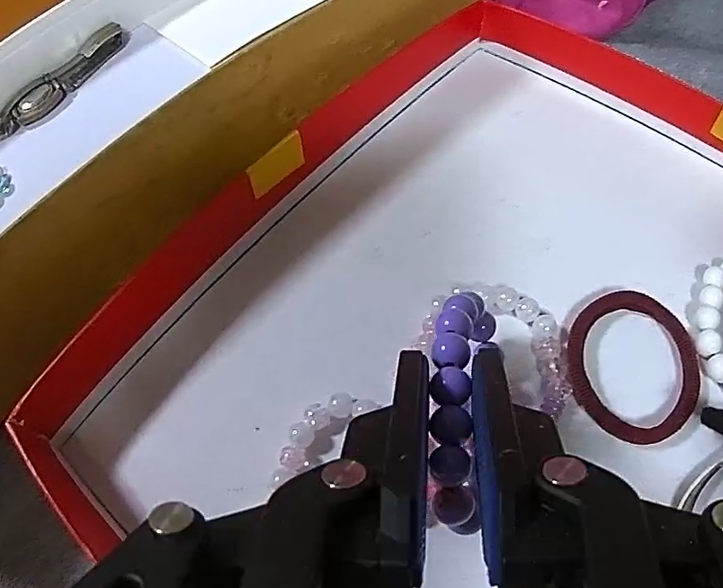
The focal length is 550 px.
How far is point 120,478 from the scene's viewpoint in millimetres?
159

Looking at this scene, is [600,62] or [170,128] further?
[600,62]

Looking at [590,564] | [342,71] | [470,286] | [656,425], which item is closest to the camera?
[590,564]

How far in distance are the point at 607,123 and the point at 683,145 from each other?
0.124ft

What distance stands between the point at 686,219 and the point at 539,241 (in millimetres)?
66

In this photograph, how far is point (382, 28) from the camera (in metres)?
0.210

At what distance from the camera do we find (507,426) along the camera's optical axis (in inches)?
3.69

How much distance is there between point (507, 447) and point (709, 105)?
7.55 inches

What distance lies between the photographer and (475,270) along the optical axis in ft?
0.615

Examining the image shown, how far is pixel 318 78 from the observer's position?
0.200 metres

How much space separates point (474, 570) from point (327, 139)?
157 mm

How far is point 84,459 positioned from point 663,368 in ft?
0.635

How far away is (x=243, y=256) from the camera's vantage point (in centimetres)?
19.6

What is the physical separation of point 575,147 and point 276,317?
0.140 metres

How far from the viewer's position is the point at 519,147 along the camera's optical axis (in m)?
0.215

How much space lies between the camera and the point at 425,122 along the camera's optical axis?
0.224 meters

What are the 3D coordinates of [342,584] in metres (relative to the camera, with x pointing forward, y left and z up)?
(0.074, 0.004, -0.043)

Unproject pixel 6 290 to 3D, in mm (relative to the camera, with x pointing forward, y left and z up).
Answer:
(147, 112, -3)

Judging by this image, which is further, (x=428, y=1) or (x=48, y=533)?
(x=428, y=1)

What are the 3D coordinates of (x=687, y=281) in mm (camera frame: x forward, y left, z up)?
(178, -119, 2)

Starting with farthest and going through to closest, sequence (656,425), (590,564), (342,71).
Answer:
(342,71) → (656,425) → (590,564)

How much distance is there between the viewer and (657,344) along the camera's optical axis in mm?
166
